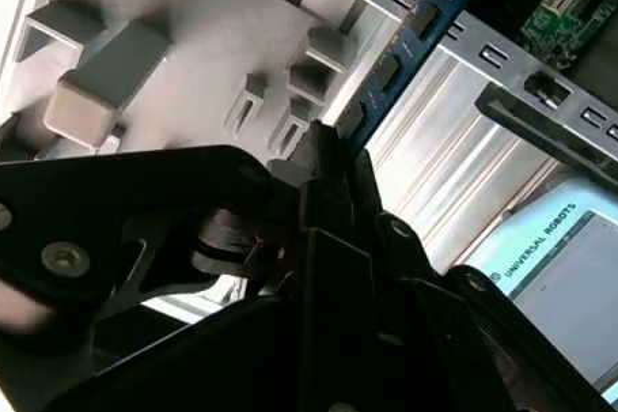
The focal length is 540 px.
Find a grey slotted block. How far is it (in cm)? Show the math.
Position in the image: (93, 95)
Edges: (81, 65), (130, 99)
Size in the image = sqrt((130 - 81)^2 + (99 - 65)^2) = 60 px
Physical size ≈ 2.9 cm
Distance from the camera = focal length * physical size / size in the image = 540 * 2.9 / 60 = 26.1 cm
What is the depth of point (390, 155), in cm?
42.2
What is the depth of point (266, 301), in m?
0.09
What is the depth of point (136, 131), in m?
0.40
